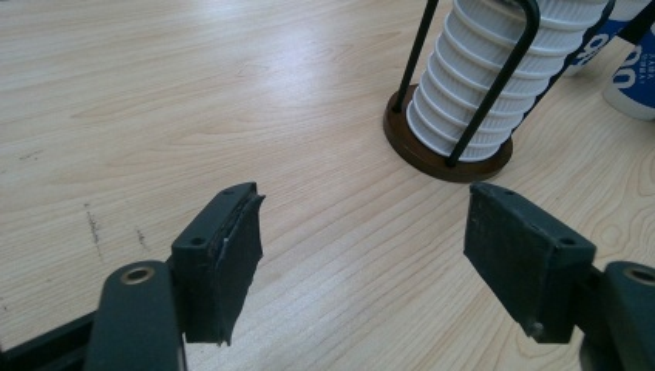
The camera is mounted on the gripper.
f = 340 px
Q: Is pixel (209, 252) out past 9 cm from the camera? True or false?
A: False.
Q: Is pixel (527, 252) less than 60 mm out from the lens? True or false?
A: False.
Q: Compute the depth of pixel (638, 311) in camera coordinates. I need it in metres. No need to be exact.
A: About 0.05 m.
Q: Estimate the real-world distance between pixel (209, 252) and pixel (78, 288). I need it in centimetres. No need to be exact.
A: About 15 cm.
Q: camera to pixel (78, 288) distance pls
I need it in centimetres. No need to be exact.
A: About 17 cm.
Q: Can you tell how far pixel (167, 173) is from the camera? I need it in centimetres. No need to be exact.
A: About 22 cm.
